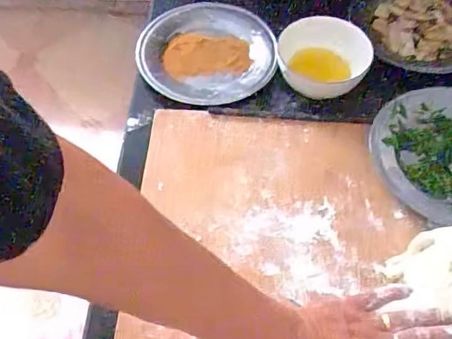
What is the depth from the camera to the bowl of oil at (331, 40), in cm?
66.8
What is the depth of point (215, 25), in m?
0.71
